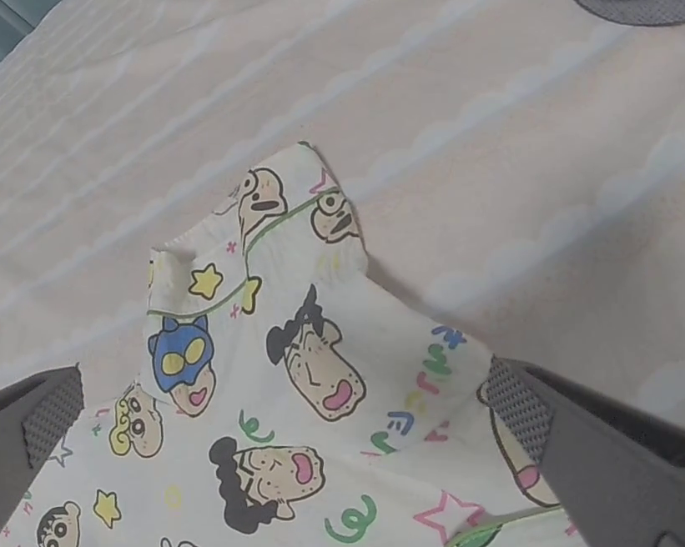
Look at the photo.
* **more distant: the surface at (100,122) or the surface at (194,400):** The surface at (100,122)
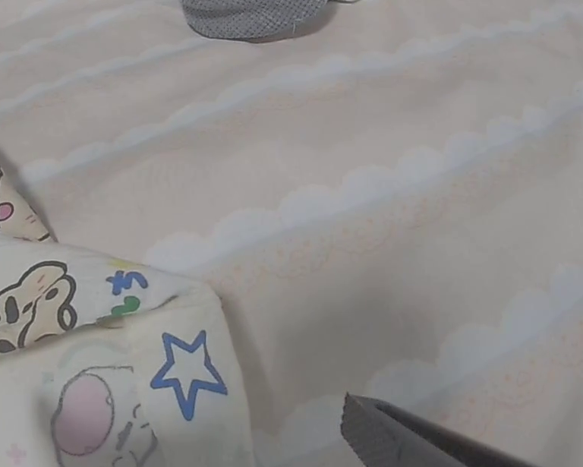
* **more distant: the surface at (408,98) or the surface at (285,407):** The surface at (408,98)
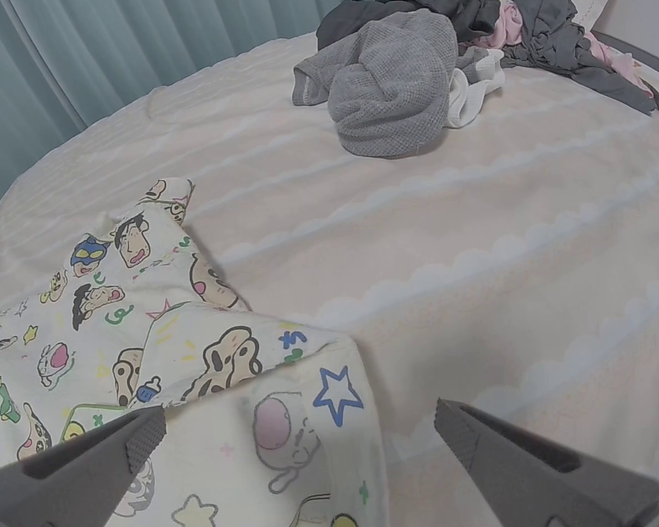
* **more distant: the surface at (475,188) or the surface at (283,440):** The surface at (475,188)
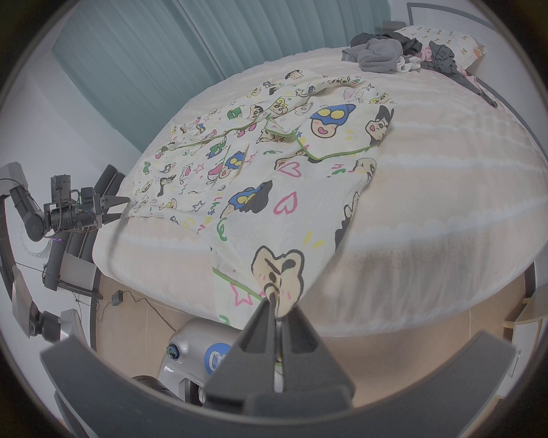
* **more distant: the surface at (200,134) or the surface at (211,193):** The surface at (200,134)
